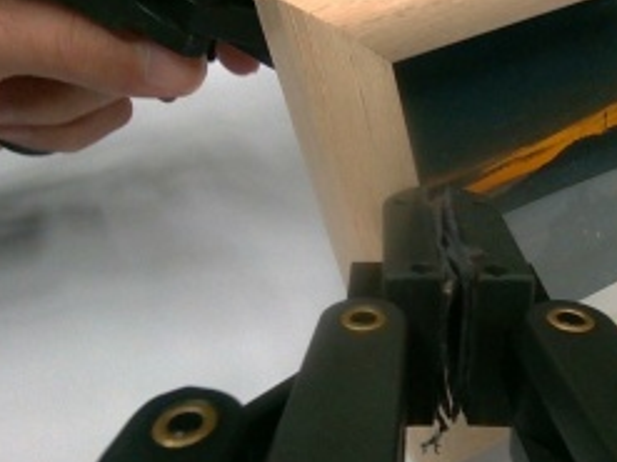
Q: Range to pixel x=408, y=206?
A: 9.5 centimeters
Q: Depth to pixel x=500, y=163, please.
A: 11.1 centimeters
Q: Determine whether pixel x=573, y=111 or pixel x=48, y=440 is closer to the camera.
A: Pixel x=573, y=111
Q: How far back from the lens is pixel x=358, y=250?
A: 10.1 centimeters
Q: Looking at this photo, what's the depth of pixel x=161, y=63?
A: 13.3 centimeters
